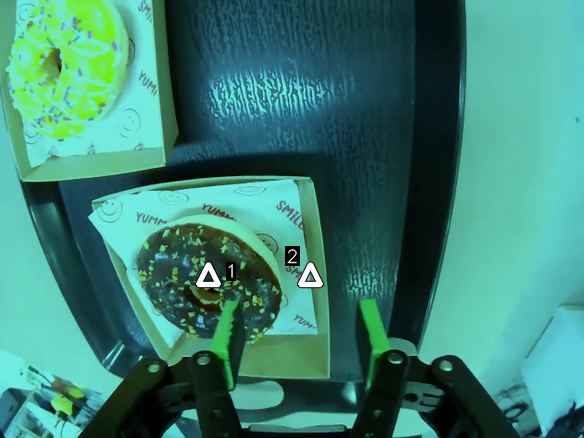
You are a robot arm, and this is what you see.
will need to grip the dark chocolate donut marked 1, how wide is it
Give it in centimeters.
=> 8.2 cm
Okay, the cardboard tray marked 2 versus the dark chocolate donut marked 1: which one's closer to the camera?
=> the dark chocolate donut
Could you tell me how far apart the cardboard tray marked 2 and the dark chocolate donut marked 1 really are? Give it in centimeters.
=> 5.9 cm
